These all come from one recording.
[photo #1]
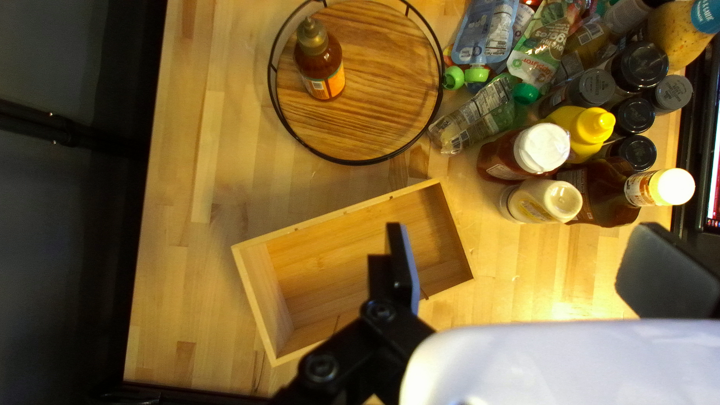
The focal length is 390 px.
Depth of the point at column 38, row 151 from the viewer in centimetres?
57.6 cm
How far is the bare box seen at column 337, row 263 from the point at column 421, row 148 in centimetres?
20.6 cm
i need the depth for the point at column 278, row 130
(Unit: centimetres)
57.8 cm
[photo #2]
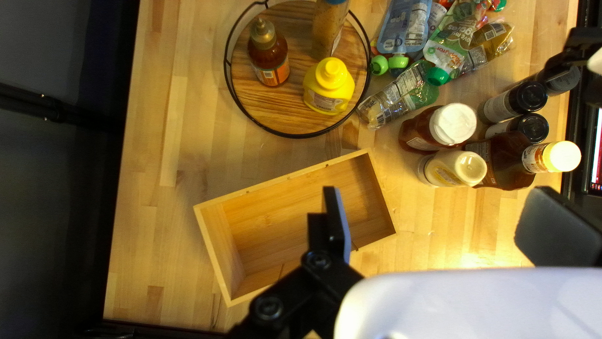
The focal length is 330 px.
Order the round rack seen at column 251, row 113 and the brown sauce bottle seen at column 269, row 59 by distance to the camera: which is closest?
the brown sauce bottle
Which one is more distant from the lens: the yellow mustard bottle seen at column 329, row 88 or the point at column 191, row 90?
the point at column 191, row 90
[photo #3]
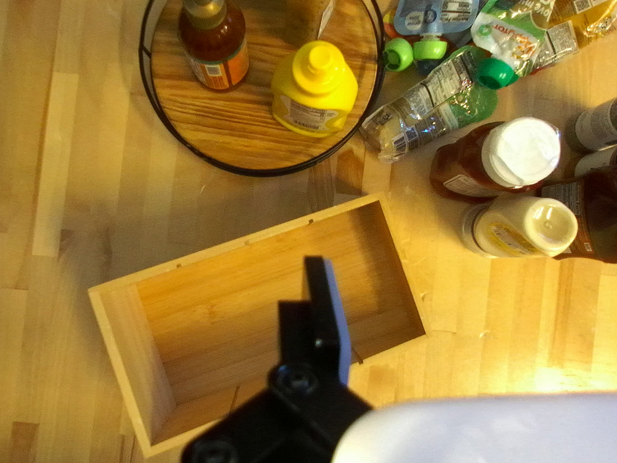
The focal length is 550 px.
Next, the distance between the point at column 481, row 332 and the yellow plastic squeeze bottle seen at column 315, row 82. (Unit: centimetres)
32.3 cm
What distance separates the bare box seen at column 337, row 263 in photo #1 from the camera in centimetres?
56.3 cm
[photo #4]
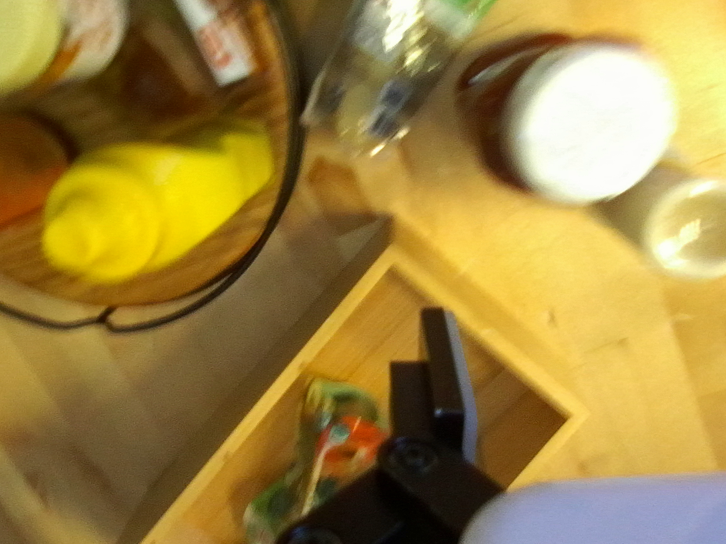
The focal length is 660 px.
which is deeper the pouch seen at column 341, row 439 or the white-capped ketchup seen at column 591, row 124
the pouch
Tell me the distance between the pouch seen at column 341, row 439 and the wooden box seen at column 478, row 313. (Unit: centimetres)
10.9 cm
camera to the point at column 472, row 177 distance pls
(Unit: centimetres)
38.1 cm
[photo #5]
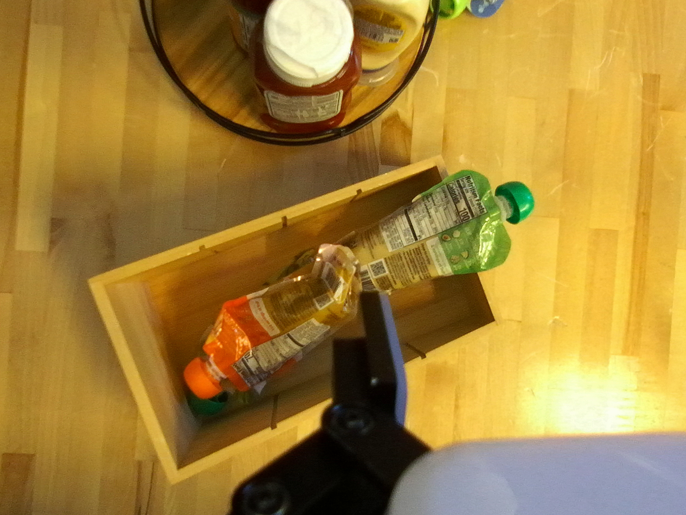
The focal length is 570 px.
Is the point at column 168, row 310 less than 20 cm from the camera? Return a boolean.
false
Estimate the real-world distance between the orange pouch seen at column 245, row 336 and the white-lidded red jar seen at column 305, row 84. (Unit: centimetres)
19.3 cm
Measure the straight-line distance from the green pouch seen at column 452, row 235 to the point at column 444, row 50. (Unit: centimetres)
18.3 cm
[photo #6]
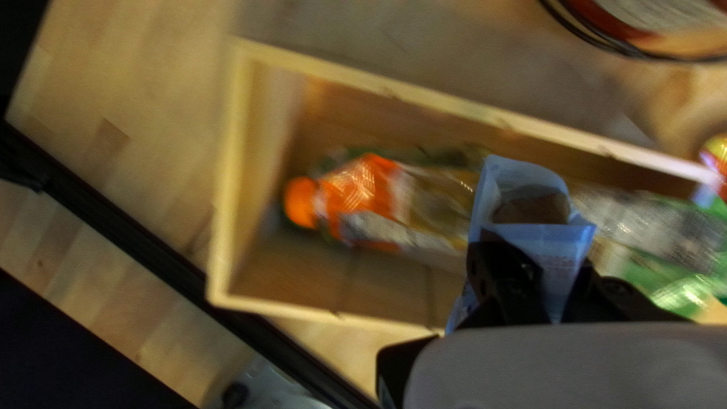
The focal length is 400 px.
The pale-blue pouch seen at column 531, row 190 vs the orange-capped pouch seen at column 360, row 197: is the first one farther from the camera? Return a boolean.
false
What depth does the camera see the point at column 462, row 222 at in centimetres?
24.3 cm
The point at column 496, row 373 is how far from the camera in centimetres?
7.2 cm
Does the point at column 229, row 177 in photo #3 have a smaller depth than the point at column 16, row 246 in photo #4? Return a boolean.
false
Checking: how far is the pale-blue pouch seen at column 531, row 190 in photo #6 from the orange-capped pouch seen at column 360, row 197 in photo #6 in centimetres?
12.8 cm
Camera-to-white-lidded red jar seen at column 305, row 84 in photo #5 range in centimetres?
34.7 cm
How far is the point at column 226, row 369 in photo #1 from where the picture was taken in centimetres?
57.3 cm
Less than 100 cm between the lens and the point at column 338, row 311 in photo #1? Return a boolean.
true
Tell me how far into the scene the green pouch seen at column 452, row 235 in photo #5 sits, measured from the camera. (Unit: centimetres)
44.8 cm
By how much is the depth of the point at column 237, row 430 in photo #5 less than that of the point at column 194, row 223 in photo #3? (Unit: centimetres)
15.4 cm
